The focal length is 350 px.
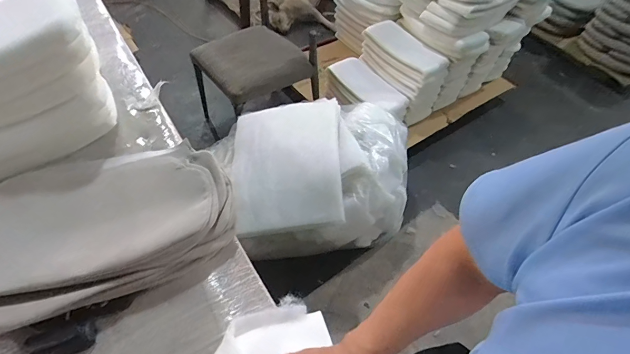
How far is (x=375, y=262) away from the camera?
149.1cm

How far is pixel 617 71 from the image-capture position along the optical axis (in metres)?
1.942

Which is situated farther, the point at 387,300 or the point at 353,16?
the point at 353,16

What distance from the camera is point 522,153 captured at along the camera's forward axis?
204.9 cm

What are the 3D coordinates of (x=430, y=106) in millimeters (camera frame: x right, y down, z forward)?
(596, -364, 1824)

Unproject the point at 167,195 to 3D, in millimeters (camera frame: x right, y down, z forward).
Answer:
(-295, 36, 705)

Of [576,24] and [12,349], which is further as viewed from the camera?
[576,24]

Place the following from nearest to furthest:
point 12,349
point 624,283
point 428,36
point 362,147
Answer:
point 624,283
point 12,349
point 362,147
point 428,36

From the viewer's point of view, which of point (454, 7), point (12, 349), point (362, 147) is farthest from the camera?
point (454, 7)

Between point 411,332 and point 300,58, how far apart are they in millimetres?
1443

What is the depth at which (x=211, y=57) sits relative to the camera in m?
1.635

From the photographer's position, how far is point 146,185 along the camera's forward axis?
2.357ft

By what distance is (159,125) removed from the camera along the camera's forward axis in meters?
0.994

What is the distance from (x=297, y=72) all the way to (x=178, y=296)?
1.267 metres

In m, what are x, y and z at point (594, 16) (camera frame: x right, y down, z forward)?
(1.554, -0.893, 1.955)

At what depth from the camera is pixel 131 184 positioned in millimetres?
722

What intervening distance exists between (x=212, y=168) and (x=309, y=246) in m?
0.689

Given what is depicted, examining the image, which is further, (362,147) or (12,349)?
(362,147)

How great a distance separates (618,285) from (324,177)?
1035mm

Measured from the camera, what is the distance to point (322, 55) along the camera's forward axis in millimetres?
2462

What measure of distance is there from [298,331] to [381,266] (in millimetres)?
949

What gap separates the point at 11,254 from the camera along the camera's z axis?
62.8cm

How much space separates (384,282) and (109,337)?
3.593 feet
